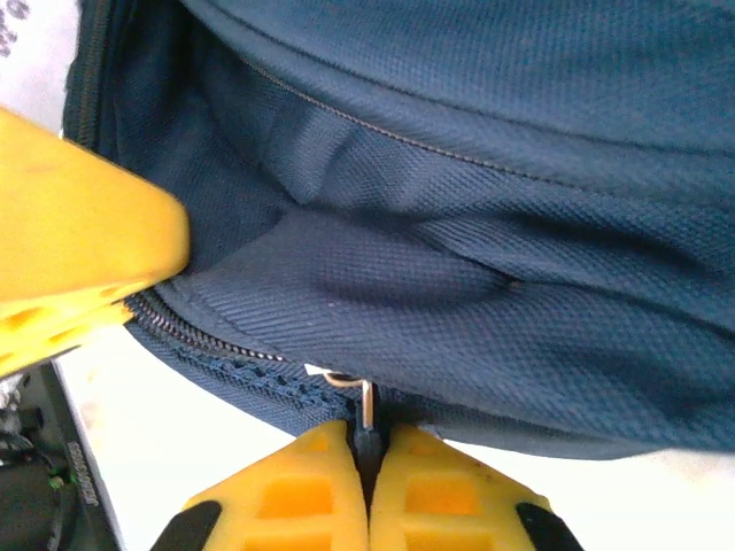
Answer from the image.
how far is the point at (623, 491) from the point at (85, 439) in real life
A. 29.1 cm B. 20.5 cm
Answer: A
What is the distance between the camera and the point at (94, 295)?
A. 30.4 cm B. 15.3 cm C. 7.7 cm D. 3.9 cm
Answer: C
Can you tell how far the point at (593, 133) is from the camera?
A. 12.1 cm B. 7.1 cm
Answer: B
From where the camera is, is the point at (623, 491) the more distant one compared to the point at (237, 436)?
A. No B. Yes
Answer: A
Figure out the depth difference between the point at (85, 439) and the closer point at (530, 321)
A. 35.0 cm B. 20.6 cm C. 59.6 cm
Answer: B
How far away from the viewer does the point at (194, 444) sit?
A. 22.7 cm B. 41.1 cm
Answer: A
how far is the point at (530, 321) from the point at (194, 444) in real life
A. 30.8 cm B. 20.8 cm
Answer: B
